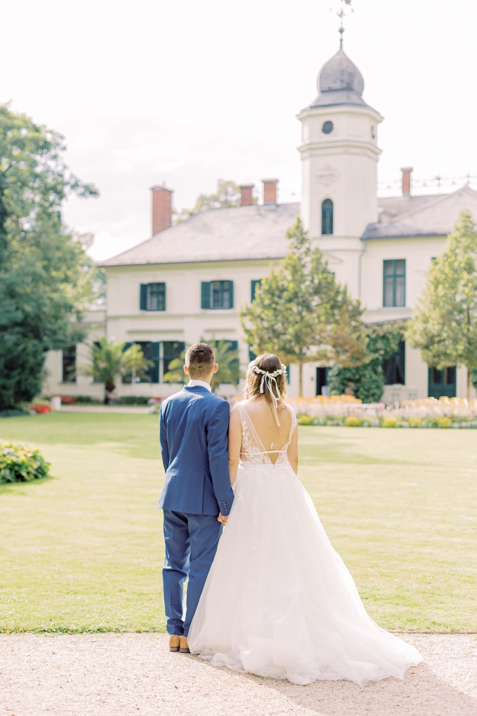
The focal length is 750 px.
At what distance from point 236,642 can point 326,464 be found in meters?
9.36

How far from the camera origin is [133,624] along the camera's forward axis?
5.21 meters

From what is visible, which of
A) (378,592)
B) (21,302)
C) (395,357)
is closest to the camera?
(378,592)

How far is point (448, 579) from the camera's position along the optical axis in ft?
21.2

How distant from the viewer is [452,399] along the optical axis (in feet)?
81.2

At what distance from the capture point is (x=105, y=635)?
5000mm

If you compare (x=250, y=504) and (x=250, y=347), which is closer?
(x=250, y=504)

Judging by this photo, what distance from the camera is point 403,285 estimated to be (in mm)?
33094

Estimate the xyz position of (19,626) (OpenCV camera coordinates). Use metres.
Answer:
(-1.51, 1.85, 5.20)

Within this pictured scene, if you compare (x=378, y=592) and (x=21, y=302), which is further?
(x=21, y=302)

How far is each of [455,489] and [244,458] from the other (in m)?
6.86

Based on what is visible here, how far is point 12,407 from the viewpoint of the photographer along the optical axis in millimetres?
28328

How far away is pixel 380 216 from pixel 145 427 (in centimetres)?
1953

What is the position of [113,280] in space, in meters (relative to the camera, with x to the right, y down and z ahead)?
(-6.23, -3.85, 37.72)

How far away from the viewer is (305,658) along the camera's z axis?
13.9ft

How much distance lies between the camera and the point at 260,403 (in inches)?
191

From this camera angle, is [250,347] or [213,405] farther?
[250,347]

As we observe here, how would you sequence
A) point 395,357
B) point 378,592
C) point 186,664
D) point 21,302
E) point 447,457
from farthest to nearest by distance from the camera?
point 395,357 → point 21,302 → point 447,457 → point 378,592 → point 186,664

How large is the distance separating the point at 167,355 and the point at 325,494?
26545 millimetres

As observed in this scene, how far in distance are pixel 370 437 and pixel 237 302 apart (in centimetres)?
1742

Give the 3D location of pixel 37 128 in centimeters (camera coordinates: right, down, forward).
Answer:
(-776, -885, 2908)

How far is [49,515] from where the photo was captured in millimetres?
9164

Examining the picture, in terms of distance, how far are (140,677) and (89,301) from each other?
56.4 meters
